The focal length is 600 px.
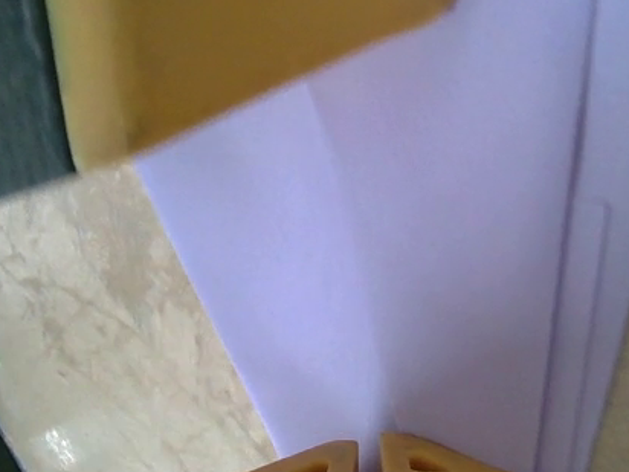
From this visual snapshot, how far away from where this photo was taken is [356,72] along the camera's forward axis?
0.077m

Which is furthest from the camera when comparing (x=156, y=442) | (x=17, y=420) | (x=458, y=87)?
(x=17, y=420)

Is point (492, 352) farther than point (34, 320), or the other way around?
point (34, 320)

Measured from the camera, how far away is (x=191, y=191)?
11.8cm

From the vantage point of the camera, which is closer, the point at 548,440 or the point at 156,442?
the point at 548,440

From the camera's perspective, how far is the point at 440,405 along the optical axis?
8.3cm

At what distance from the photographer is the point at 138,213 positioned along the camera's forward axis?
0.454 ft

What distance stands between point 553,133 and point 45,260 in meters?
0.176

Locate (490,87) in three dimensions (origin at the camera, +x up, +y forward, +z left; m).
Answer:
(0.016, 0.064, -0.019)

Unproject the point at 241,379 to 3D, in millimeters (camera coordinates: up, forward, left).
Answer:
(-29, 123, 14)

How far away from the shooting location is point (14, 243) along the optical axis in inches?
8.51

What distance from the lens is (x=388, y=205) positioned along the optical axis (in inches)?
3.14

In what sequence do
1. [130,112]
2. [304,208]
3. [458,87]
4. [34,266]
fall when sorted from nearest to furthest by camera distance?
[130,112]
[458,87]
[304,208]
[34,266]

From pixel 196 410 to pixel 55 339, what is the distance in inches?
3.58

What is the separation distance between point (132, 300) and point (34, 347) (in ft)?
0.337

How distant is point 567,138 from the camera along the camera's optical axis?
0.060 meters

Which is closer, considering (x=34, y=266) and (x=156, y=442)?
(x=156, y=442)

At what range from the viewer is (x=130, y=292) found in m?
0.154

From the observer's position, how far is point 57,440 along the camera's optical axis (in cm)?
24.7

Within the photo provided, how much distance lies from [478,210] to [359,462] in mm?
38

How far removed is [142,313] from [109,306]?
20mm

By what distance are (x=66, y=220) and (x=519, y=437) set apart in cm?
14.0

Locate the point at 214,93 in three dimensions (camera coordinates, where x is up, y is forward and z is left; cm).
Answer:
(1.1, 4.6, 0.7)
